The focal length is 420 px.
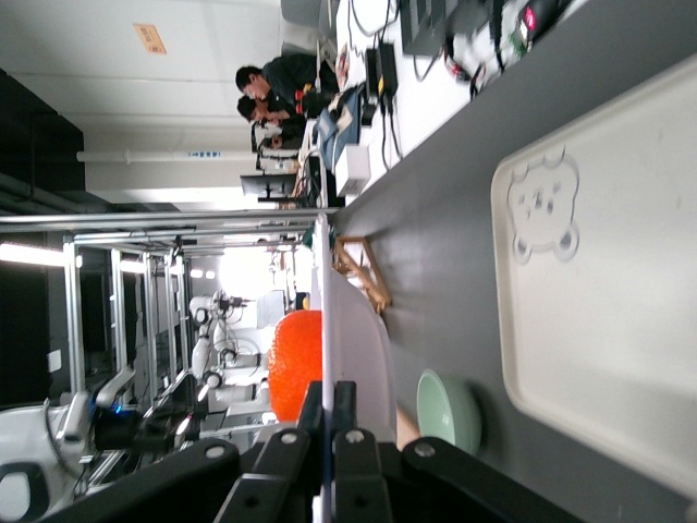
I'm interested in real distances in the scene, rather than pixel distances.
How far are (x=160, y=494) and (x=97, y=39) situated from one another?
4.396 meters

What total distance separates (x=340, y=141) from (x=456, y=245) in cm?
72.0

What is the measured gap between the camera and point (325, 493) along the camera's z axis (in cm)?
12.8

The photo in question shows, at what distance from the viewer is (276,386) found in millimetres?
201

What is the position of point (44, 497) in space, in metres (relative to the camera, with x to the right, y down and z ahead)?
(-0.499, 0.380, 0.679)

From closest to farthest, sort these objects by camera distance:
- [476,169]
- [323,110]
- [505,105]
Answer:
[505,105] → [476,169] → [323,110]

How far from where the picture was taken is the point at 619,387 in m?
0.327

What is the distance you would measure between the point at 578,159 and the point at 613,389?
0.193m

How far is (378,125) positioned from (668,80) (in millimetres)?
800

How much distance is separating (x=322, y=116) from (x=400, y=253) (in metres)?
0.607

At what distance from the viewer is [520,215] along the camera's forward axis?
45.1cm

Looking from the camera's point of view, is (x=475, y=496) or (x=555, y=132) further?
(x=555, y=132)

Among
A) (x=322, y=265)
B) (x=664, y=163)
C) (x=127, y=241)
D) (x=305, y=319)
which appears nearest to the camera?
(x=322, y=265)

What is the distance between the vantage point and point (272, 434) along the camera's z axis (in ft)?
0.399

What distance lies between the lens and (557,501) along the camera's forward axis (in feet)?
1.359

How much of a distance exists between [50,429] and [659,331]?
84.8 centimetres

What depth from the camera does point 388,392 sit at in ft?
0.598

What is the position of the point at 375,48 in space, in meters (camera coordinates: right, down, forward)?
(0.051, -0.469, 0.917)

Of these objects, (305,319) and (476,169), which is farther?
(476,169)

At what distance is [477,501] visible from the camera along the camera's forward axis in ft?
0.296

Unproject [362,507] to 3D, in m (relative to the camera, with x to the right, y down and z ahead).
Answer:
(0.002, 0.049, 0.084)

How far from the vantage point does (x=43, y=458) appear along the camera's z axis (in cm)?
67.9

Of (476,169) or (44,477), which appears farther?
(44,477)
